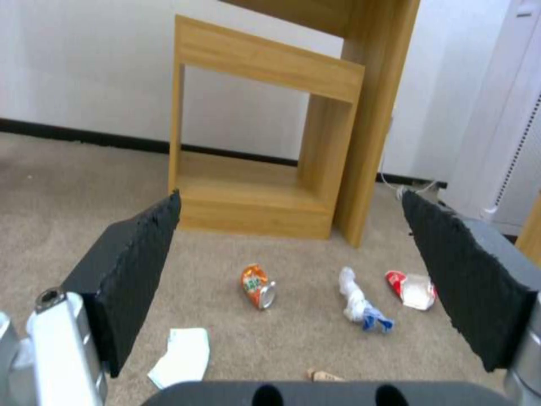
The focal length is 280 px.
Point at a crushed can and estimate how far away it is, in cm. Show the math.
Pixel: (258, 286)
Opposite edges: (247, 296), (268, 277)
Apparent span = sqrt((268 - 247)^2 + (296 - 277)^2) = 28 px
Actual span: about 7.7 cm
Distance = focal length * actual span / apparent span = 280 * 7.7 / 28 = 77.0 cm
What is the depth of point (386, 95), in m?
0.87
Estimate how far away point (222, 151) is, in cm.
143.3
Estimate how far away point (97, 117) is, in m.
1.25
